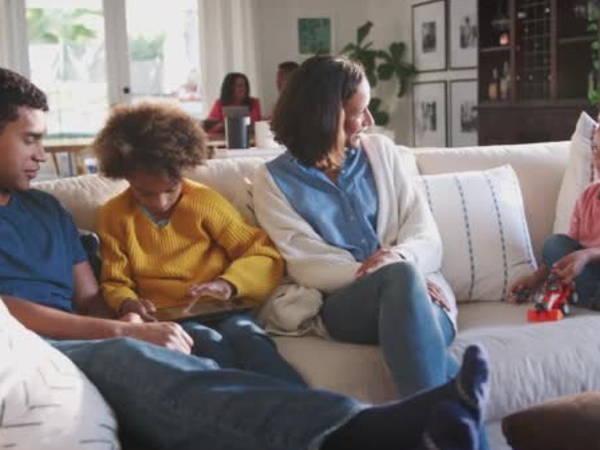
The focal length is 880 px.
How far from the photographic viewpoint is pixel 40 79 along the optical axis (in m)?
7.43

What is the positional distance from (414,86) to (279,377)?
6003mm

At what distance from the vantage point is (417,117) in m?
7.46

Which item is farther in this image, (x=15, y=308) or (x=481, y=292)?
(x=481, y=292)

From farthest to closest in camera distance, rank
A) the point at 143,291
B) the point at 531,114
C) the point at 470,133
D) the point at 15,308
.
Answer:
the point at 470,133 > the point at 531,114 > the point at 143,291 > the point at 15,308

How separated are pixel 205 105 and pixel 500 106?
2915 millimetres

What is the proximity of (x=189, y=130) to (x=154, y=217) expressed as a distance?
0.73 feet

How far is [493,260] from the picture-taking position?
7.94 ft

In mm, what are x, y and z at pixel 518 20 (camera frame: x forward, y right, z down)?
(5606, 1391, -1298)

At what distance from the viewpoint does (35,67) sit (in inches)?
291

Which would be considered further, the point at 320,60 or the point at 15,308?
the point at 320,60

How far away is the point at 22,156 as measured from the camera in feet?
6.14

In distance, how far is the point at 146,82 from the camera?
7.67 metres

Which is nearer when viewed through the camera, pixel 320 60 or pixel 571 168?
pixel 320 60

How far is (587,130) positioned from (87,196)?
1.46 m

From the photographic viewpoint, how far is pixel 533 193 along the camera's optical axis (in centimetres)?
269

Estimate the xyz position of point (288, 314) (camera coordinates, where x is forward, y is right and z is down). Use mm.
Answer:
(2046, -27, 208)

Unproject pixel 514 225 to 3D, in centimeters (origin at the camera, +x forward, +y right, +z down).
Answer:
(249, 61, 0)

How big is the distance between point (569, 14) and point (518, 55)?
50 centimetres

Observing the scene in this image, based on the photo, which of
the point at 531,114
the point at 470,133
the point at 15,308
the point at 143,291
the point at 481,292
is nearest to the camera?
the point at 15,308

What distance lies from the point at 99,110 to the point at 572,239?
19.3ft

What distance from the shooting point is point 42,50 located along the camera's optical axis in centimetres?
738

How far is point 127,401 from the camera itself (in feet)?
4.42
